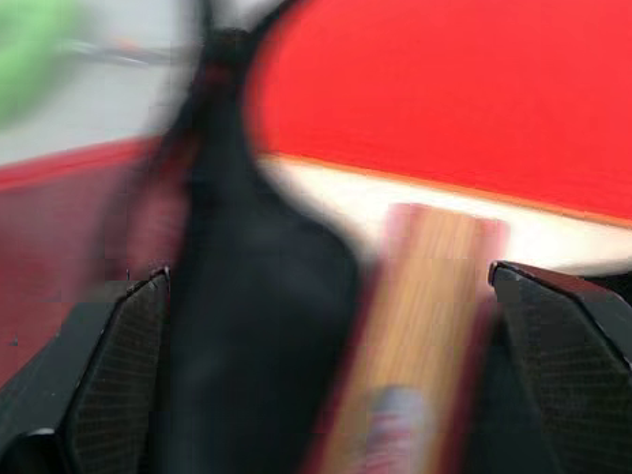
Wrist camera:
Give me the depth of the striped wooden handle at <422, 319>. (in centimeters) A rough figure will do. The depth is 14 cm.
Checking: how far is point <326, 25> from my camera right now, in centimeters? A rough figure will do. Approximately 21 cm.
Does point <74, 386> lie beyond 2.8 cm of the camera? yes
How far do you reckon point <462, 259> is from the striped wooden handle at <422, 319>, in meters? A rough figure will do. I'd say 0.02 m.
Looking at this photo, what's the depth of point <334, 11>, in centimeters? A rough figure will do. Close to 21 cm.
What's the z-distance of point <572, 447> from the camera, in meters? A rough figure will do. Its depth is about 0.08 m.
